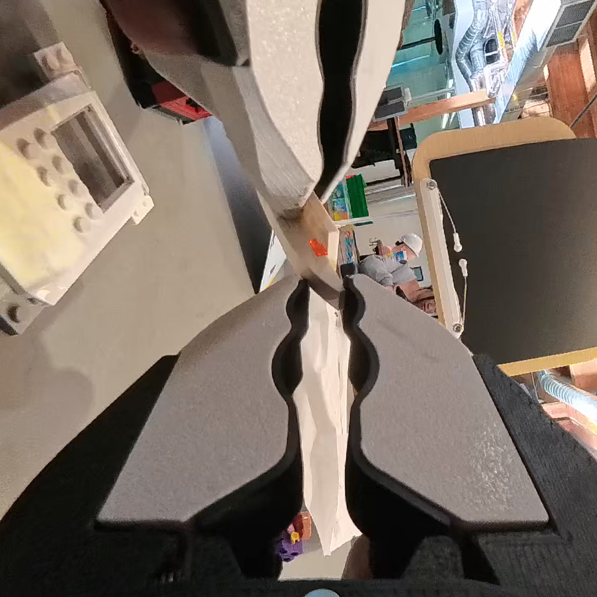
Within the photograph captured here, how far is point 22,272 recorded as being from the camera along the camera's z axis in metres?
0.130

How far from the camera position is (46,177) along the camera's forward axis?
0.452 ft

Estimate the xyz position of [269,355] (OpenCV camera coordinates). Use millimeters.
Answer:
(-5, 13, 95)

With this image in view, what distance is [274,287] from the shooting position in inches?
4.73

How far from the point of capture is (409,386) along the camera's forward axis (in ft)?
0.279

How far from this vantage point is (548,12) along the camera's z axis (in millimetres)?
3856

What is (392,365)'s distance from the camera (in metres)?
0.091

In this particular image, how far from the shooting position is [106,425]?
8.1 cm

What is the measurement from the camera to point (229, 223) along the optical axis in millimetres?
306

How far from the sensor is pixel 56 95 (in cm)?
15.1
